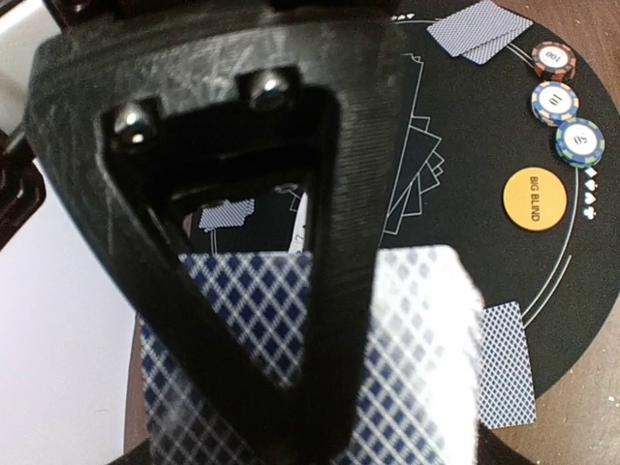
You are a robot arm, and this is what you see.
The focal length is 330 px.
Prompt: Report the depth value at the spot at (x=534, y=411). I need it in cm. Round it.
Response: It's roughly 16cm from the lens.

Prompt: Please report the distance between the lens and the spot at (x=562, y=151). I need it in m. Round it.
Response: It's about 0.19m away.

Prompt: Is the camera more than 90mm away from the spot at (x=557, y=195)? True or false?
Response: True

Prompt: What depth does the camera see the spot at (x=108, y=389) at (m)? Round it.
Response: 0.41m from the camera.

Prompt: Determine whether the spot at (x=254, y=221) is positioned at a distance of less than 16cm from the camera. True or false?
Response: False

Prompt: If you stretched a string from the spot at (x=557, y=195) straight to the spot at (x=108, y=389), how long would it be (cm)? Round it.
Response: Looks like 62cm.

